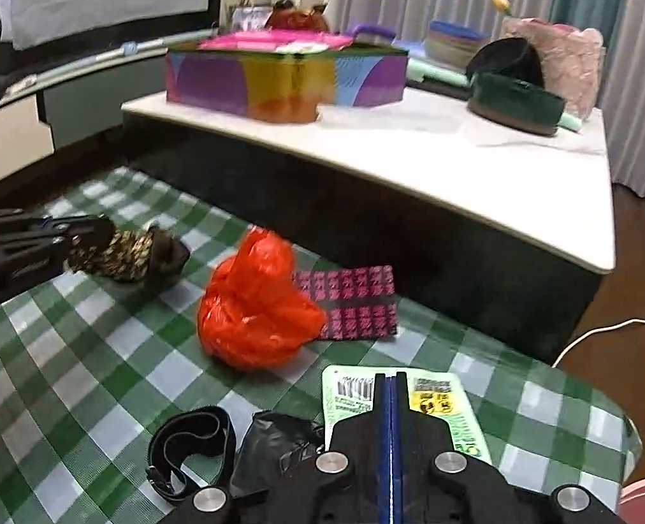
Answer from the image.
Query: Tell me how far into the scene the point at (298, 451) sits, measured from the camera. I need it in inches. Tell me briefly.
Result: Close to 7.6 inches.
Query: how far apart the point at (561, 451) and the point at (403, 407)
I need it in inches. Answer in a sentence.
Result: The distance is about 7.4 inches.
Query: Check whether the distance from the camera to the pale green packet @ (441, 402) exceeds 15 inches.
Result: no
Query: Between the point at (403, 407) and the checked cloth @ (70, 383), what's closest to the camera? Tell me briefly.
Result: Should be the point at (403, 407).
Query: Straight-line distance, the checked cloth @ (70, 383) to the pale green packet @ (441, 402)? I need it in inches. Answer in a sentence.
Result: I'd say 10.5 inches.
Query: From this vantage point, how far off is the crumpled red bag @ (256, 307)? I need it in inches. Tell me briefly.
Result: About 8.9 inches.
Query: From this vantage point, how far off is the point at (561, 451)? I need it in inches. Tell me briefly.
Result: Looks like 7.8 inches.
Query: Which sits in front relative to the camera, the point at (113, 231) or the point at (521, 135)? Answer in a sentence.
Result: The nearer one is the point at (113, 231).
